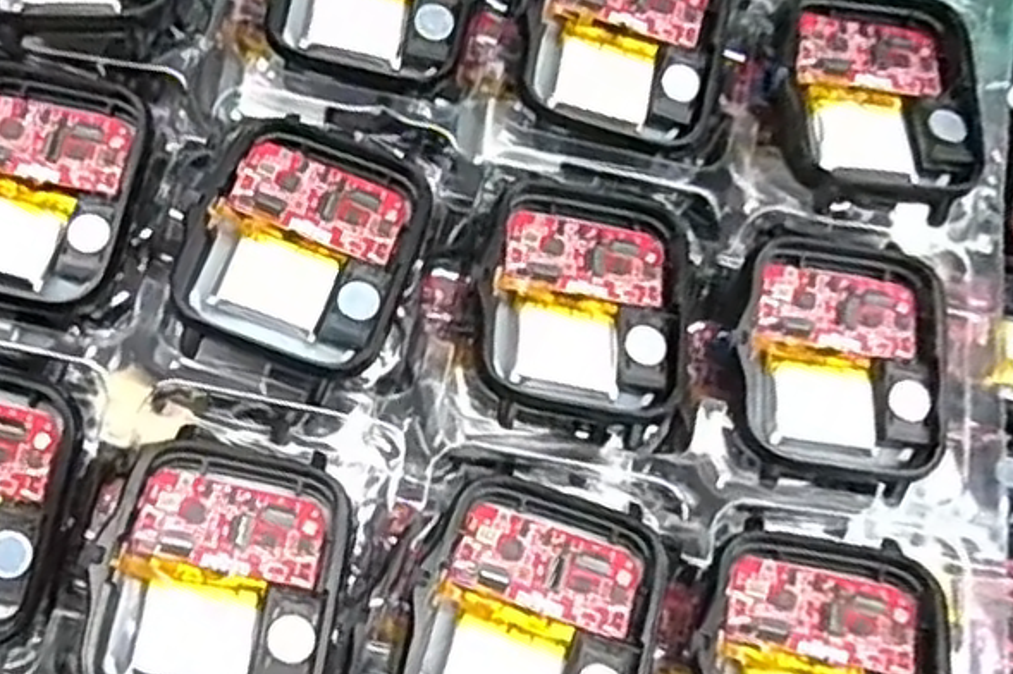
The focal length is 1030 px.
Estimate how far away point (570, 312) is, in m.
0.182
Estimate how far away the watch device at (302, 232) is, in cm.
18.0
